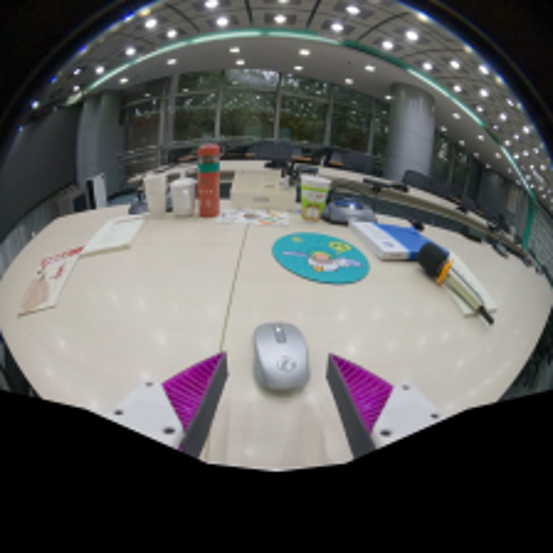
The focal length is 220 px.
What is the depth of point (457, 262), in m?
0.51
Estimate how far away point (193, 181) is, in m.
0.58
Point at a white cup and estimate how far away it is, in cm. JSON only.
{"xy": [154, 186], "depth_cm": 54.7}
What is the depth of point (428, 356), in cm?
25.0
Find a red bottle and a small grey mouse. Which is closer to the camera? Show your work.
Red bottle: pixel (211, 154), depth ≈ 52.0 cm
Small grey mouse: pixel (280, 349), depth ≈ 22.4 cm
Compare the depths: 22.4 < 52.0
Closer to the camera: small grey mouse
